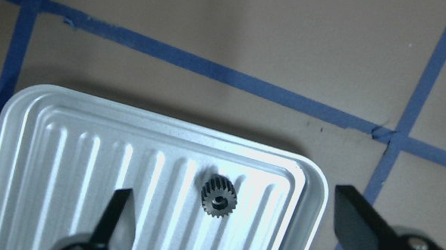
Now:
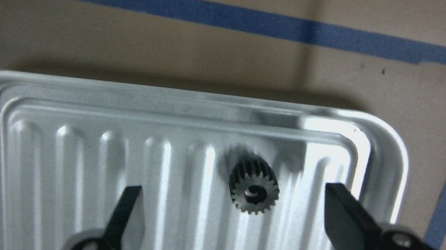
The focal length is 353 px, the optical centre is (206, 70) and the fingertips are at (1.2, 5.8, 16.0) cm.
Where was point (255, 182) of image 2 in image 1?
[221, 194]
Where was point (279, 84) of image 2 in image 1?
[249, 126]
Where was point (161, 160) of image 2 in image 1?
[154, 168]
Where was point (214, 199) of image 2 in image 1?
[187, 203]
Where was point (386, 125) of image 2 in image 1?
[317, 167]
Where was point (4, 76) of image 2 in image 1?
[52, 89]
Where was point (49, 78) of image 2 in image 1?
[86, 96]
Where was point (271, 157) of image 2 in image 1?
[235, 177]
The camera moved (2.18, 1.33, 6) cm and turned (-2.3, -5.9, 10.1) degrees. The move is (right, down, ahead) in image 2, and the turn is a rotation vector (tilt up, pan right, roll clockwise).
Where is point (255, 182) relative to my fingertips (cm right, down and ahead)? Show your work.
Same point in image 1: (221, 194)
Lens distortion: small
With the camera's turn undone = (221, 194) rotated by (2.3, 5.9, -10.1) degrees = (277, 172)
Shift in x = 277 − 255 = 22 px
Pixels from centre = 277 − 206 = 71 px
Depth = (focal length × move right − pixels from centre × move ahead) / shift = (353 × 2.18 − 71 × 6) / 22 = (769.54 − 426) / 22 = 343.54 / 22 = 15.6 cm
Right of the camera = (x − centre x) × depth / focal length = (255 − 206) × 15.6 / 353 = 2.2 cm
Down from the camera = (y − centre y) × depth / focal length = (182 − 70) × 15.6 / 353 = 4.9 cm
From the fingertips = (right, down, depth) − fingertips = (2.2, 4.9, 15.6) − (1.2, 5.8, 16.0) = (1.0, -0.9, -0.4) cm
Would the fingertips close on that exact spot? yes
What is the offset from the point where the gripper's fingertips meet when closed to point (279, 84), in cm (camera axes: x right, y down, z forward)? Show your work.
Same point in image 1: (249, 126)
Lens distortion: small
With the camera's turn undone = (249, 126) rotated by (2.3, 5.9, -10.1) degrees = (294, 101)
Shift in y = 101 − 84 = 17 px
Pixels from centre = 101 − 70 = 31 px
Depth = (focal length × move down − pixels from centre × move ahead) / shift = (353 × 1.33 − 31 × 6) / 17 = (469.49 − 186) / 17 = 283.49 / 17 = 16.7 cm
Right of the camera = (x − centre x) × depth / focal length = (279 − 206) × 16.7 / 353 = 3.5 cm
Down from the camera = (y − centre y) × depth / focal length = (84 − 70) × 16.7 / 353 = 0.7 cm
From the fingertips = (right, down, depth) − fingertips = (3.5, 0.7, 16.7) − (1.2, 5.8, 16.0) = (2.3, -5.1, 0.7) cm
Would the fingertips close on that exact spot? no
